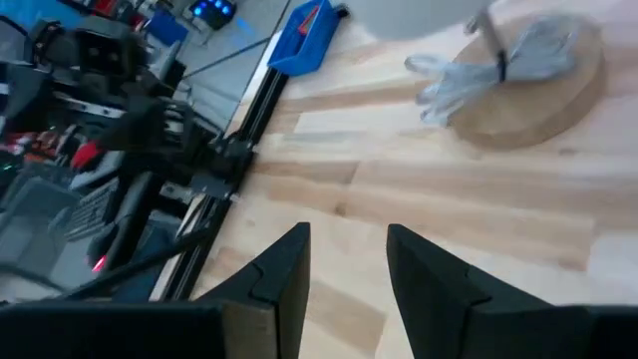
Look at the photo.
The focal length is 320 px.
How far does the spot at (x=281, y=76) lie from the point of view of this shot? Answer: The image puts the spot at (x=281, y=76) at a depth of 28.3 in.
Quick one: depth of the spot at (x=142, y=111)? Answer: The camera depth at the spot at (x=142, y=111) is 13.5 in.
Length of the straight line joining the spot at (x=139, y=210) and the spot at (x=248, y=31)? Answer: The distance separating the spot at (x=139, y=210) and the spot at (x=248, y=31) is roughly 149.6 in.
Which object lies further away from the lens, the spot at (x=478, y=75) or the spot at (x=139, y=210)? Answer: As for the spot at (x=478, y=75) and the spot at (x=139, y=210), the farther away is the spot at (x=139, y=210).
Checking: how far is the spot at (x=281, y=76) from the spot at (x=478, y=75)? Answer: As the crow flies, the spot at (x=281, y=76) to the spot at (x=478, y=75) is 19.8 in.
